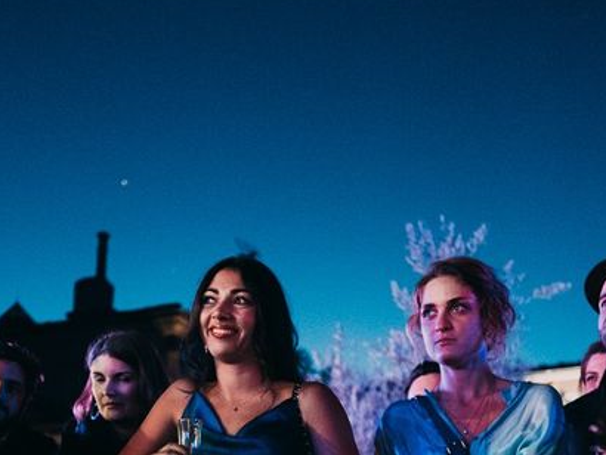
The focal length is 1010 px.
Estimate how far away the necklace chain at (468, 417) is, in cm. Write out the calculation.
Edge pixels: (436, 398), (502, 398)
True size ≈ 26.1 cm
Apparent size = 502 − 436 = 66 px
Distance from the camera = focal length × true size / apparent size = 1010 × 26.1 / 66 = 399.4 cm
